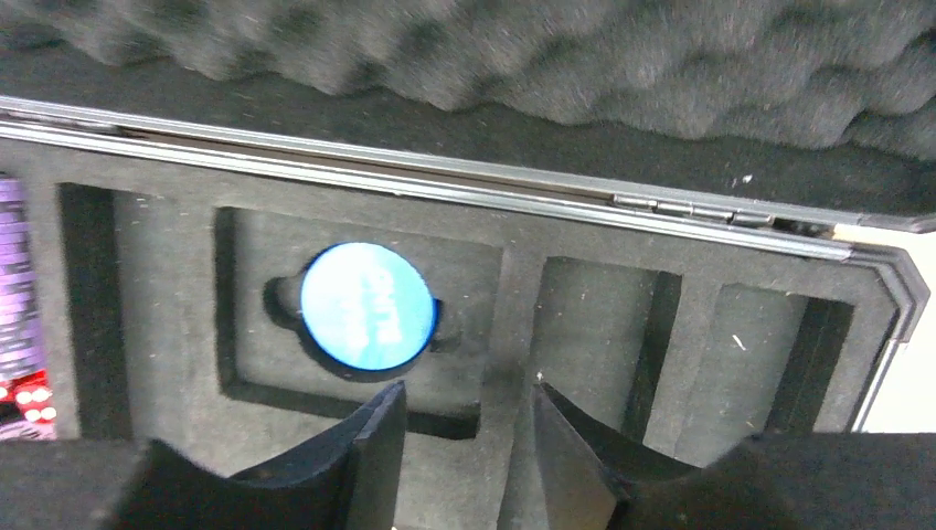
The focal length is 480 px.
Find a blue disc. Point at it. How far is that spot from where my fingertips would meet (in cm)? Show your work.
Where the fingertips would meet: pixel (468, 389), depth ≈ 14.6 cm
Blue disc: pixel (365, 297), depth ≈ 16.2 cm
Ahead = object depth − fingertip depth = 16.2 − 14.6 = 1.6 cm
Right of the fingertips ≈ -3.5 cm
Down from the fingertips ≈ -2.7 cm
Straight-line distance = √(ahead² + right² + down²) = √(1.6² + (-3.5)² + (-2.7)²) = 4.7 cm
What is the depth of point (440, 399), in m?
0.17
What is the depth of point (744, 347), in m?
0.16
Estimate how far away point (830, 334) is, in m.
0.15
